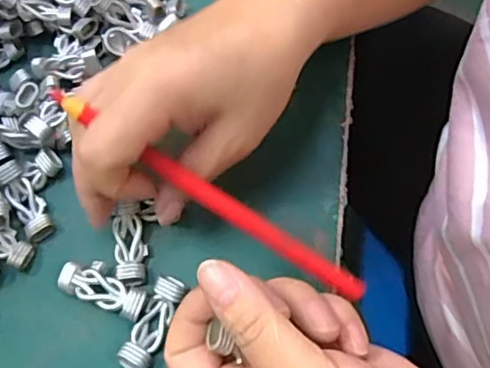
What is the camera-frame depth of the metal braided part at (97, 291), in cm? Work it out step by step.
Opposite edges: (61, 268), (145, 304)
Real span across the view ≈ 4.5 cm
Apparent span = √((145 − 61)² + (304 − 268)²) = 91 px
Focal length ≈ 560 px
Depth = focal length × real span / apparent span = 560 × 4.5 / 91 = 27.7 cm
